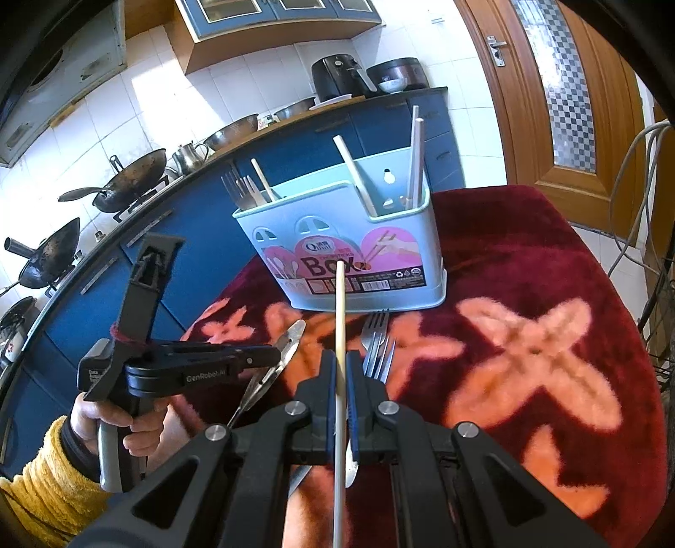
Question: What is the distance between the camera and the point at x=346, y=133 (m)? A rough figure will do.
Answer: 0.80 meters

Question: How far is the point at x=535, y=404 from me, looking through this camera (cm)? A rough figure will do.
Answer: 12 centimeters

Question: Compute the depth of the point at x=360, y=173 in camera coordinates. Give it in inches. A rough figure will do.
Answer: 9 inches

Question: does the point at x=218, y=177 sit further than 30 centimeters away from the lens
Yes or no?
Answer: yes

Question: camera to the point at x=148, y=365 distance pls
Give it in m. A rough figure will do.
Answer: 0.12 meters

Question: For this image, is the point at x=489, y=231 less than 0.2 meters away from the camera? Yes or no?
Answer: no

